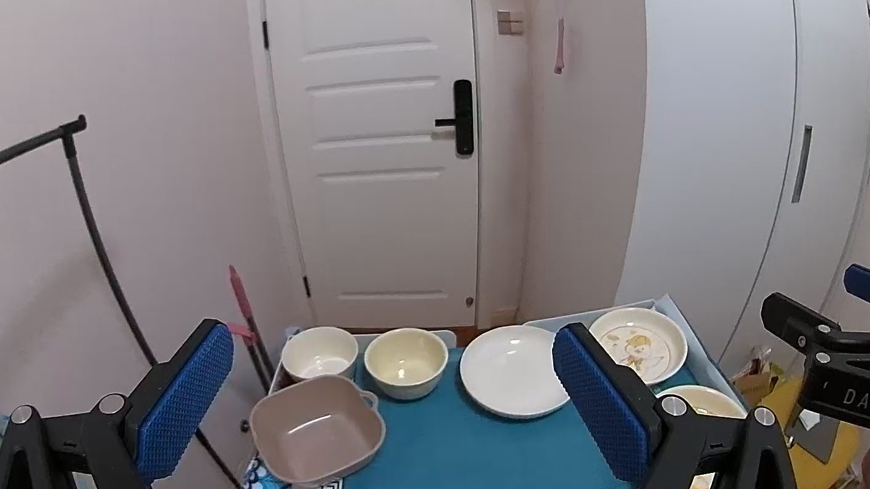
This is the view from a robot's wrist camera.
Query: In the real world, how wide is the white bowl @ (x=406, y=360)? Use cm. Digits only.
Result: 12.9
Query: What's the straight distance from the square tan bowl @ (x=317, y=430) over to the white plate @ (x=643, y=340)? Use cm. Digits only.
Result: 56.4
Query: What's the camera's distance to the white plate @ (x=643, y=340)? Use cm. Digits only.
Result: 54.5
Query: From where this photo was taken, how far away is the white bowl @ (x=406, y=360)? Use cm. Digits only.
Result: 59.5
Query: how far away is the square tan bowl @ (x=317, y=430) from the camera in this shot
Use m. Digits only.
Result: 0.497
